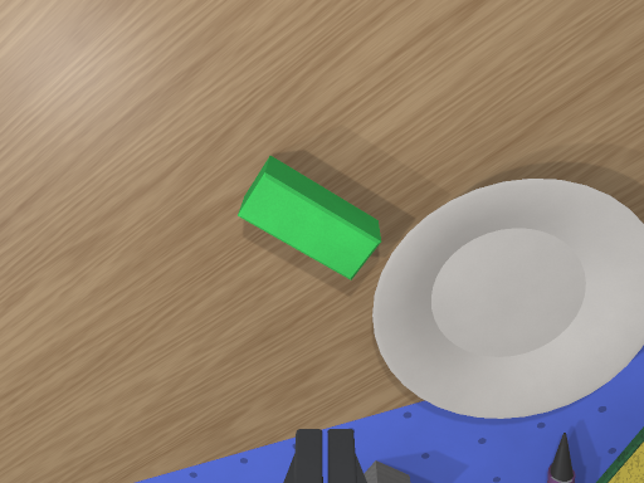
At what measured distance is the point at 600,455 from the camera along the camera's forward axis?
35.8cm

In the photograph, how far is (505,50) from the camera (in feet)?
0.820

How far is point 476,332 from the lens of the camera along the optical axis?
0.312m

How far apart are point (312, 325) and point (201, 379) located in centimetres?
7.5

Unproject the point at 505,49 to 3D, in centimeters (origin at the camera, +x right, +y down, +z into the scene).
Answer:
(7.9, -8.2, 25.0)

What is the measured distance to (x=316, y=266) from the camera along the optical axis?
30.1 cm

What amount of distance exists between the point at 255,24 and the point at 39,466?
307 millimetres

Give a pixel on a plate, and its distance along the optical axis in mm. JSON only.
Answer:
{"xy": [513, 298], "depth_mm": 302}

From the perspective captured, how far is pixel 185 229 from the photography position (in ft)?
0.960

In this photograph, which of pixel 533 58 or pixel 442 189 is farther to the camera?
pixel 442 189

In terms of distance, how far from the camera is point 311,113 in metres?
0.264

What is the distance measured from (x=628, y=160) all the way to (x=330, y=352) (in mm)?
179

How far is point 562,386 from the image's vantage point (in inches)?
12.37

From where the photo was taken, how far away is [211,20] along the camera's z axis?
0.247 meters

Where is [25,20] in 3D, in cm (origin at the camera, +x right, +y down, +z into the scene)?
(-12.6, -9.4, 24.8)

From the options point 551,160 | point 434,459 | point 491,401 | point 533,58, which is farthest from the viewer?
point 434,459

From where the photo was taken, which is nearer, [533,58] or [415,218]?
[533,58]

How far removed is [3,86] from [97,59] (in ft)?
0.152

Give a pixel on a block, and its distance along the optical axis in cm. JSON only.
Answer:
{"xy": [310, 218], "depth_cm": 26.0}
